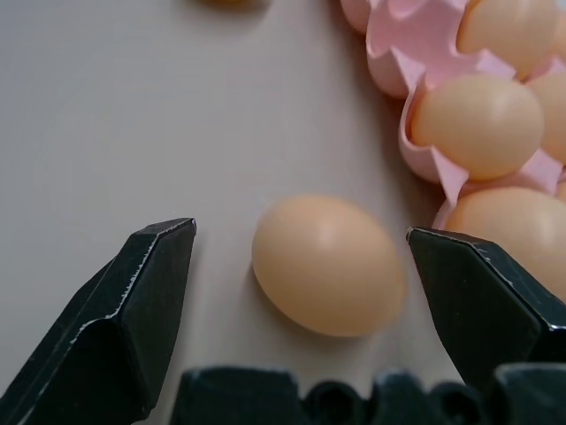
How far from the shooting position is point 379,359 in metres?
0.110

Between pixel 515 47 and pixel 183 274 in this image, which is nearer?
pixel 183 274

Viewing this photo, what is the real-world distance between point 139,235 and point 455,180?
10.3 cm

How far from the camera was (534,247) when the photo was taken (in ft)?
0.338

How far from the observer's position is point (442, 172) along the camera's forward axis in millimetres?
121

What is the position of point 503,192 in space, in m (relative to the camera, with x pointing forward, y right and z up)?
(0.115, 0.075, 0.006)

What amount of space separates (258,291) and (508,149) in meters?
0.098

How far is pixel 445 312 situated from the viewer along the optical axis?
84 mm

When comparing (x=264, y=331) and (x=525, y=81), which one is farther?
(x=525, y=81)

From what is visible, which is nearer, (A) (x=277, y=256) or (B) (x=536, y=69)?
(A) (x=277, y=256)

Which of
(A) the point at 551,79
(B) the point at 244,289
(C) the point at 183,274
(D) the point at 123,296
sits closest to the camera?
(D) the point at 123,296

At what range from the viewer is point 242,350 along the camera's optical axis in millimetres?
103

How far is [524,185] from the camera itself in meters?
0.126

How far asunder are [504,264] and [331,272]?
0.039 meters

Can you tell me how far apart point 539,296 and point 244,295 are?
3.01 inches

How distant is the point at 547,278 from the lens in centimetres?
10.3

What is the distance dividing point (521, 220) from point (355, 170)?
2.43 inches

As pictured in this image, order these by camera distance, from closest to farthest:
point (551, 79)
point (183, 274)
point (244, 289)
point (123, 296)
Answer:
1. point (123, 296)
2. point (183, 274)
3. point (244, 289)
4. point (551, 79)

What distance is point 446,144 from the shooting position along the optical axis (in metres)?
0.122

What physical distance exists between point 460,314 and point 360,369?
0.142 ft

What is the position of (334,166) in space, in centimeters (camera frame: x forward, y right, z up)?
(14.5, 2.4, 1.8)

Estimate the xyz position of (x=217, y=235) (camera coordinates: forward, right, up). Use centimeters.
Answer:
(11.7, -2.0, -0.8)

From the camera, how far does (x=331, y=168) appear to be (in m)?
0.144
